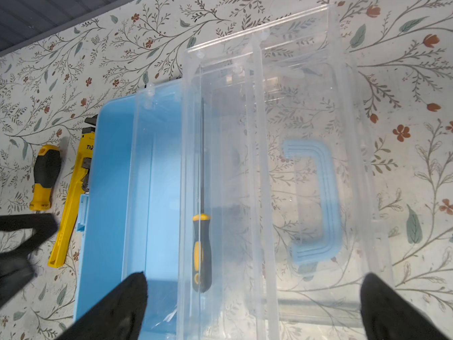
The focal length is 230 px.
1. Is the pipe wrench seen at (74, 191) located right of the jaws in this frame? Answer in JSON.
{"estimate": false}
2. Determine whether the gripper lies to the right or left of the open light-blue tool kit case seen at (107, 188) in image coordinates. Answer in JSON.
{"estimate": "right"}
